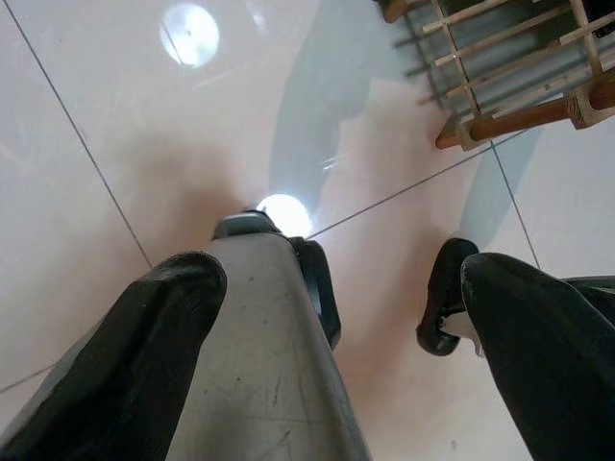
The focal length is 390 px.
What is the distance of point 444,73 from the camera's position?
2.039 feet

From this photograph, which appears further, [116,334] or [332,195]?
[332,195]

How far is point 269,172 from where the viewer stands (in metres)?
0.611

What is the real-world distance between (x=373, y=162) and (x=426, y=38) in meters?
0.213

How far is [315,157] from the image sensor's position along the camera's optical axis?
61.7 centimetres

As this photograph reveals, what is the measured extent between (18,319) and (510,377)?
71.3 centimetres

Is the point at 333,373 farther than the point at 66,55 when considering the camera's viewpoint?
No

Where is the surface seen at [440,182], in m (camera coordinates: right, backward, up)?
(0.223, -0.647, 0.087)

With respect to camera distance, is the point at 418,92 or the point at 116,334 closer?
the point at 116,334

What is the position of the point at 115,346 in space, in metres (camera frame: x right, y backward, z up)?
(-0.031, -0.063, -0.018)

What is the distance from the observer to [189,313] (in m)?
0.082

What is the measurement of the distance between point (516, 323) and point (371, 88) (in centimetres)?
59.4

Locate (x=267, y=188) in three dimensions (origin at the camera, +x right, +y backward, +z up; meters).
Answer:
(-0.063, -0.614, 0.073)

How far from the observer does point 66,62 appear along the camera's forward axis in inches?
21.91

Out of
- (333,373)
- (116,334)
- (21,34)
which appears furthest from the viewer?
(21,34)

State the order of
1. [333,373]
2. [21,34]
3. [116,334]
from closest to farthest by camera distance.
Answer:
[116,334] → [333,373] → [21,34]

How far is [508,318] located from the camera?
0.264 ft

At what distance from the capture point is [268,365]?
0.376 ft

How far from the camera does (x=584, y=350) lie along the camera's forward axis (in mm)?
62

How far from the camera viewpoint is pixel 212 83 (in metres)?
0.585

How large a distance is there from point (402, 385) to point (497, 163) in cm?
41.5

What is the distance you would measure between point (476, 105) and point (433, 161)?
11.8 centimetres

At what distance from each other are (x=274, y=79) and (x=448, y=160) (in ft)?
1.023
